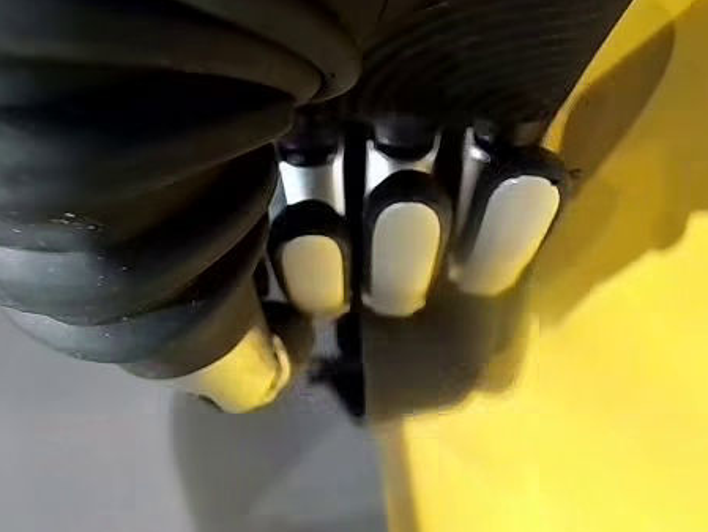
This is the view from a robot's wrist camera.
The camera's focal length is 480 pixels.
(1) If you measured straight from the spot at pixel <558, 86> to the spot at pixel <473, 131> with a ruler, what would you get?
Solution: 0.6 in
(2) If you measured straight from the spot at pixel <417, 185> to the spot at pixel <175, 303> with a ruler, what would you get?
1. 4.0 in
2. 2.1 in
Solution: 2.
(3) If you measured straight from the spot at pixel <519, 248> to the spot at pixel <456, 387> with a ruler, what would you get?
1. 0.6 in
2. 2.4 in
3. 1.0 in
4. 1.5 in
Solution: 4.
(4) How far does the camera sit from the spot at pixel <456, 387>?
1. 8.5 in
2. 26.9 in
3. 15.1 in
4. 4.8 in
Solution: 4.
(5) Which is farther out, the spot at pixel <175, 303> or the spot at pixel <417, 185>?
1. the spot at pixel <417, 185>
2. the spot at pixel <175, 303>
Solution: 1.
